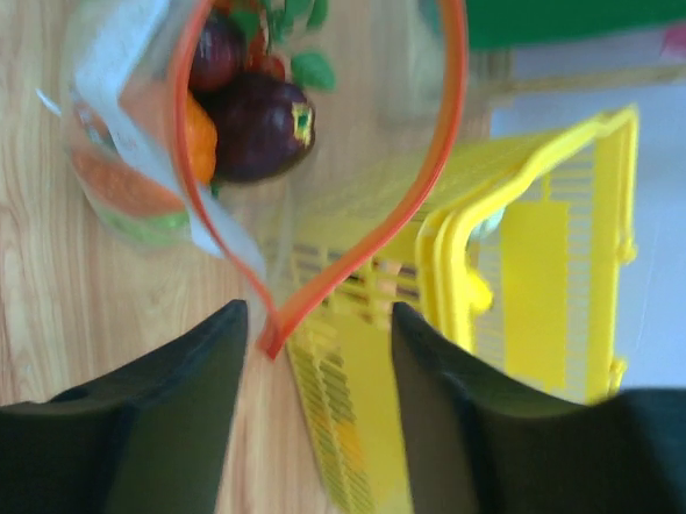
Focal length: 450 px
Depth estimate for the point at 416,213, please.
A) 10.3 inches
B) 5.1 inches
A
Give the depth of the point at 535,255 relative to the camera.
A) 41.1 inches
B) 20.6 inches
B
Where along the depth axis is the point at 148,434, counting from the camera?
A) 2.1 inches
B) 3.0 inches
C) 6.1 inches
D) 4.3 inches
B
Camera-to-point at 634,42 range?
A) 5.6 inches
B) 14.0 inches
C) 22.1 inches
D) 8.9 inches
C
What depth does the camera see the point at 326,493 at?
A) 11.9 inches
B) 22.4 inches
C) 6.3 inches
B
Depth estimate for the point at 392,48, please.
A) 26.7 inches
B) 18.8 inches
B
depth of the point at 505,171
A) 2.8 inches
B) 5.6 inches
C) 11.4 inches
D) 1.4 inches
C
